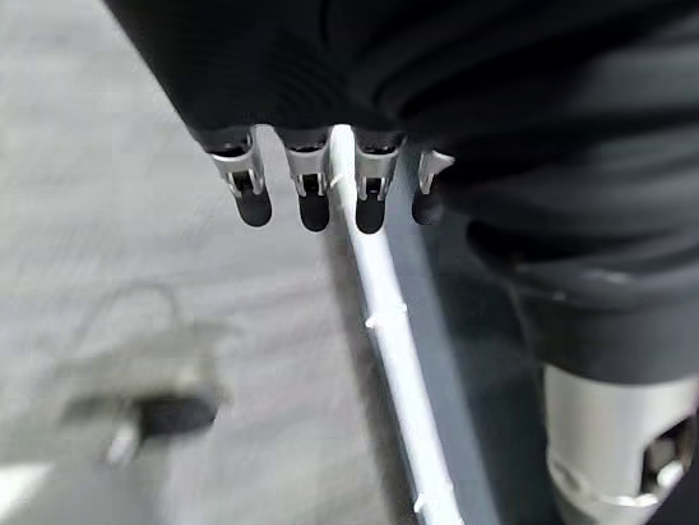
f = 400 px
the spot at pixel 262,455 vs the spot at pixel 621,429 nearer camera - the spot at pixel 621,429
farther from viewpoint the spot at pixel 672,60 vs the spot at pixel 265,442 - the spot at pixel 265,442
nearer to lens (the spot at pixel 343,316 / the spot at pixel 574,217) - the spot at pixel 574,217
